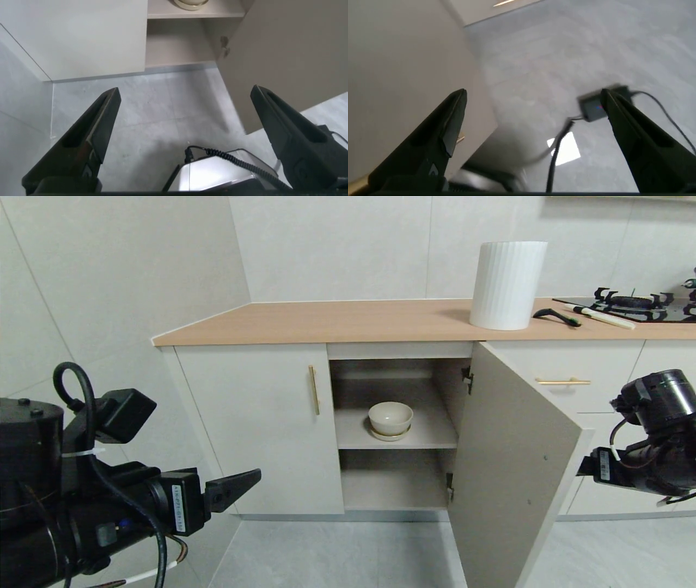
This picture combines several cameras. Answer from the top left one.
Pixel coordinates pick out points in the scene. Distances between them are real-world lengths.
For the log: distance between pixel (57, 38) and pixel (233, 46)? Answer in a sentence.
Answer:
The real-world distance between pixel (57, 38) and pixel (233, 46) is approximately 26.3 in.
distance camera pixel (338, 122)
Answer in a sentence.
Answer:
Pixel (338, 122) has a depth from the camera of 43.9 in.
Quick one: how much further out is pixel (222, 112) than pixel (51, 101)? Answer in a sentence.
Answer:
The depth gap between pixel (51, 101) and the farther pixel (222, 112) is 6.7 in.
